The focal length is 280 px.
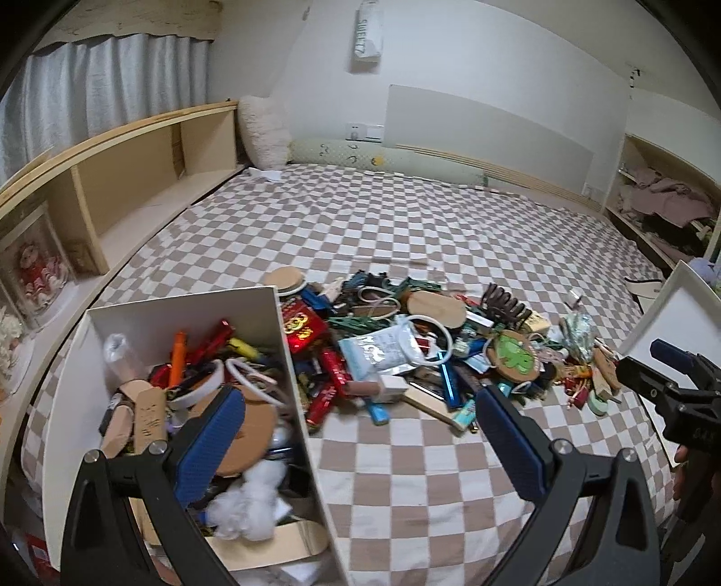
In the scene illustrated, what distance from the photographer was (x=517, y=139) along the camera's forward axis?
3.231 feet

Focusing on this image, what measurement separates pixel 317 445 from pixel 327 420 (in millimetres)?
35

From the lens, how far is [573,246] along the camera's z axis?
756mm

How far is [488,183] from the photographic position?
1097 mm

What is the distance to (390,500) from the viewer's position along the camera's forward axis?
0.238 m

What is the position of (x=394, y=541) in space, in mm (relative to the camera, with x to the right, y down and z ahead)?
(36, 229, 202)

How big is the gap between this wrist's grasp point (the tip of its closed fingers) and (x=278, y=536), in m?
0.162

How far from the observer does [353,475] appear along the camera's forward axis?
25.9 centimetres

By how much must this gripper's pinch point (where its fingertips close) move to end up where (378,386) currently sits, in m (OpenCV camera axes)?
(0.024, 0.054, 0.186)

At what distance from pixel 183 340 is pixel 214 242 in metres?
0.350

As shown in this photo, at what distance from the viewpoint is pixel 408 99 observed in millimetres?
944

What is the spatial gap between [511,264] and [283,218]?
59.2 cm

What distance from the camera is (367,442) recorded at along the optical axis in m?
0.291

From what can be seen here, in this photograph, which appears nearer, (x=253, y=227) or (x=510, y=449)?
(x=510, y=449)

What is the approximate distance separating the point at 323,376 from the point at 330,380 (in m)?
0.015

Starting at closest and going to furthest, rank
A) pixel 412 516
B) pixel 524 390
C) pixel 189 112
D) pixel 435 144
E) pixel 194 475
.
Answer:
pixel 194 475
pixel 412 516
pixel 524 390
pixel 189 112
pixel 435 144

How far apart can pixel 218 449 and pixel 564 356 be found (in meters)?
0.510

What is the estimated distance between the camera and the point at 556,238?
2.540 feet

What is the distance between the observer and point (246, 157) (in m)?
0.939

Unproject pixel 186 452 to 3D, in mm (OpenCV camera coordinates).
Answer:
(-52, 43, 64)

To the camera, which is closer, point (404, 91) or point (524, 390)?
point (524, 390)

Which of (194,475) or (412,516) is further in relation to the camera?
(412,516)

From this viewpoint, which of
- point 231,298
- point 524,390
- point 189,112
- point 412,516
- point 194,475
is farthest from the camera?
point 189,112

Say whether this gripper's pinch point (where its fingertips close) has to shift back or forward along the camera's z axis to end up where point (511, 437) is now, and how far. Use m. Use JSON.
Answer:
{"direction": "back", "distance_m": 0.055}

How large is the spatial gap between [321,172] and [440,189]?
0.463m

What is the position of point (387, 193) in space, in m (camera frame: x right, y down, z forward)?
(0.099, -0.390, 0.869)

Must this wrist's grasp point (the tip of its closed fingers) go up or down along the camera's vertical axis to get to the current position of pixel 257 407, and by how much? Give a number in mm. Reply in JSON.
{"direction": "down", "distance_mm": 53}
